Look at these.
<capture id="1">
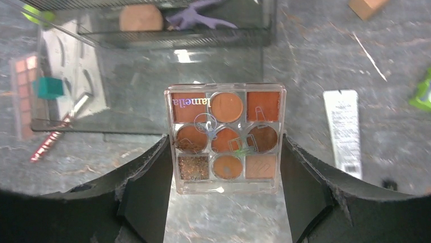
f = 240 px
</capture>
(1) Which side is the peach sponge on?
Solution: Left.
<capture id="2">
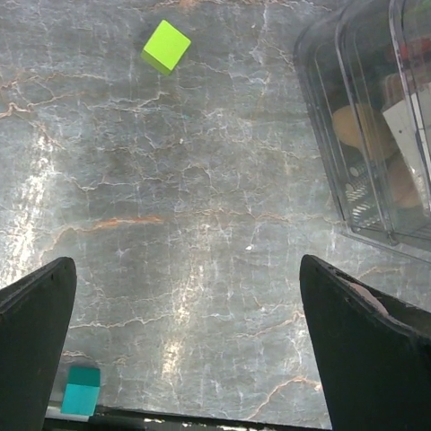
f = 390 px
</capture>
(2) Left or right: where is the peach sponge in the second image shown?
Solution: Right.
